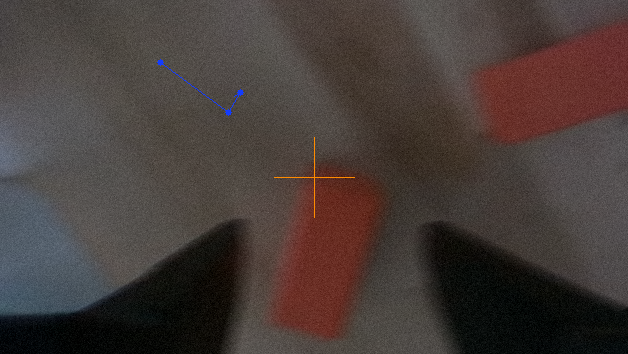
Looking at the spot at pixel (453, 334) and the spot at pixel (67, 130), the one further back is the spot at pixel (67, 130).
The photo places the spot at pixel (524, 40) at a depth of 0.145 meters.
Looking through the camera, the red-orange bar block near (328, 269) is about 0.146 meters away.
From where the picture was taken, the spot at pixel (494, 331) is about 0.075 meters away.
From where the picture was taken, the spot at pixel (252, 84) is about 0.155 meters away.
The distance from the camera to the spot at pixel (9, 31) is 0.157 meters.
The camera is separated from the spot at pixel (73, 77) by 0.159 meters.
